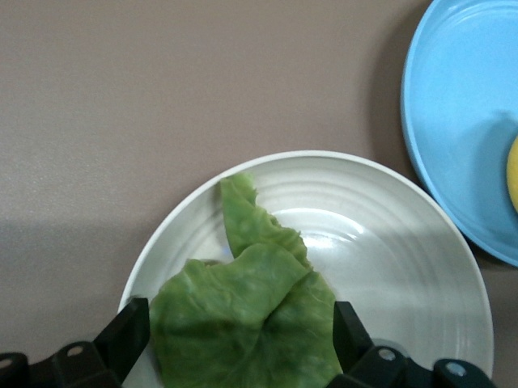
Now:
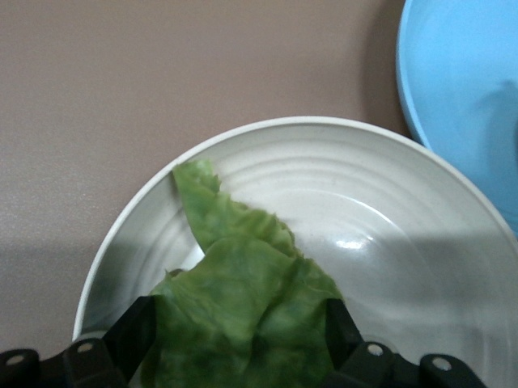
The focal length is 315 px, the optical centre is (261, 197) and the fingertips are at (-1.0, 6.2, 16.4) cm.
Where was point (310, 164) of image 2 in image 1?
[323, 188]
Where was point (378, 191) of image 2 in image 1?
[375, 216]
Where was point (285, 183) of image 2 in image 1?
[300, 202]
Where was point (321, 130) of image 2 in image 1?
[339, 163]
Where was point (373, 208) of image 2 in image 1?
[370, 229]
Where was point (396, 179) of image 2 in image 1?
[393, 207]
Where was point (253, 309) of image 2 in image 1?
[267, 306]
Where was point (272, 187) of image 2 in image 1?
[289, 203]
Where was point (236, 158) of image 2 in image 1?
[264, 177]
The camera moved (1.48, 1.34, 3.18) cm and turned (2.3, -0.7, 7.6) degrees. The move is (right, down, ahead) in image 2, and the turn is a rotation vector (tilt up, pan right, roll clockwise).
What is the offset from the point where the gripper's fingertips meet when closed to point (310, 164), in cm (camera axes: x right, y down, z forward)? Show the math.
In image 1: (323, 188)
Lens distortion: small
Corrected for the turn = (323, 188) rotated by (-2.3, 0.7, -7.6) degrees = (326, 192)
Parallax in y = 192 - 164 = 28 px
Pixels from centre = 192 - 197 = -5 px
Depth = (focal length * move down - pixels from centre * move ahead) / parallax = (315 * 1.34 - (-5) * 3.18) / 28 = (422.1 - (-15.9)) / 28 = 438 / 28 = 15.6 cm
Right of the camera = (x - centre x) * depth / focal length = (310 - 261) * 15.6 / 315 = 2.4 cm
Down from the camera = (y - centre y) * depth / focal length = (164 - 197) * 15.6 / 315 = -1.6 cm
From the fingertips = (right, down, depth) - fingertips = (2.4, -1.6, 15.6) - (-1.0, 6.2, 16.4) = (3.4, -7.8, -0.8) cm
If I closed now, would that point be between the fingertips? no
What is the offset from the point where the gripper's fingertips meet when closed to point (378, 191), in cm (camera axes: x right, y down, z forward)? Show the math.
In image 1: (375, 216)
Lens distortion: small
Corrected for the turn = (375, 216) rotated by (-2.3, 0.7, -7.6) degrees = (382, 213)
Parallax in y = 213 - 191 = 22 px
Pixels from centre = 213 - 197 = 16 px
Depth = (focal length * move down - pixels from centre * move ahead) / parallax = (315 * 1.34 - 16 * 3.18) / 22 = (422.1 - 50.88) / 22 = 371.22 / 22 = 16.9 cm
Right of the camera = (x - centre x) * depth / focal length = (378 - 261) * 16.9 / 315 = 6.3 cm
Down from the camera = (y - centre y) * depth / focal length = (191 - 197) * 16.9 / 315 = -0.3 cm
From the fingertips = (right, down, depth) - fingertips = (6.3, -0.3, 16.9) - (-1.0, 6.2, 16.4) = (7.3, -6.5, 0.5) cm
If I closed now, would that point be between the fingertips? no
